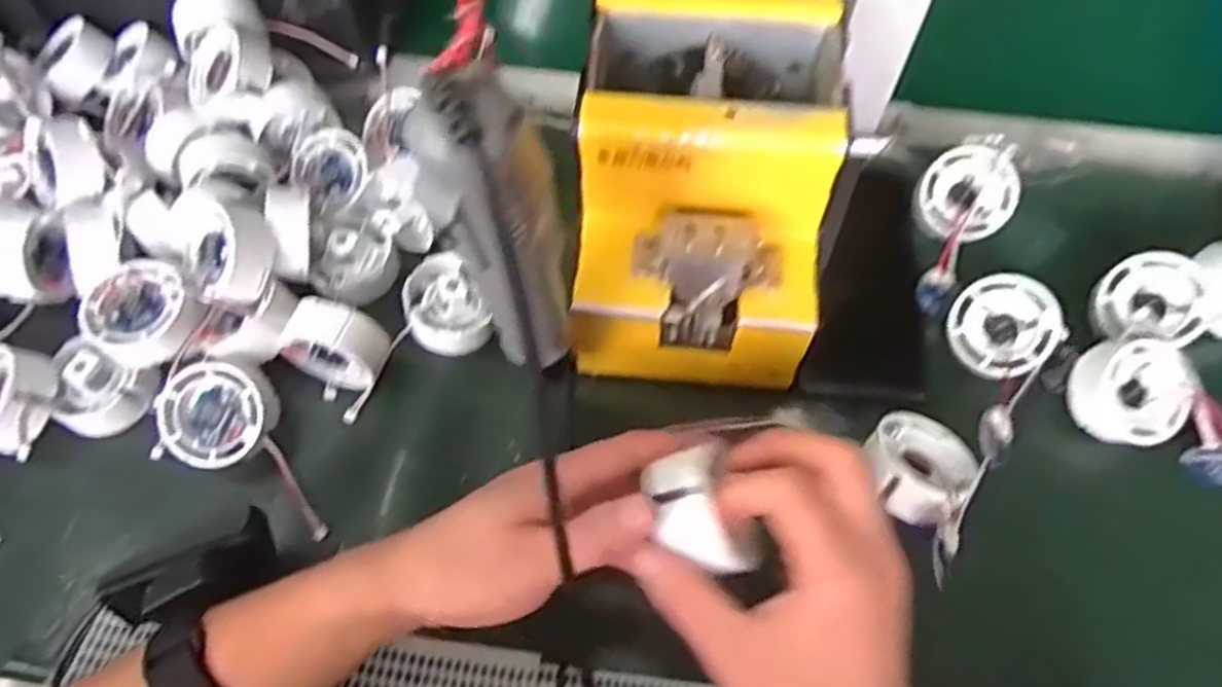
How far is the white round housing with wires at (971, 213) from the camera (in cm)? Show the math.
Endpoints: (1015, 162), (915, 295)
Physical size ≈ 10.2 cm
Apparent size = √((1015 − 915)² + (295 − 162)²) = 166 px
Focal length ≈ 800 px
Distance = focal length × physical size ÷ apparent size = 800 × 10.2 ÷ 166 = 49.2 cm
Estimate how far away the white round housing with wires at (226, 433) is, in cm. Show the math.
Endpoints: (154, 445), (328, 533)
Physical size ≈ 10.4 cm
Apparent size = √((328 − 154)² + (533 − 445)²) = 195 px
Distance = focal length × physical size ÷ apparent size = 800 × 10.4 ÷ 195 = 42.7 cm
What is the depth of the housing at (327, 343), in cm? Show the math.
Endpoints: (289, 318), (381, 368)
Physical size ≈ 5.9 cm
Apparent size = √((381 − 289)² + (368 − 318)²) = 105 px
Distance = focal length × physical size ÷ apparent size = 800 × 5.9 ÷ 105 = 45.0 cm
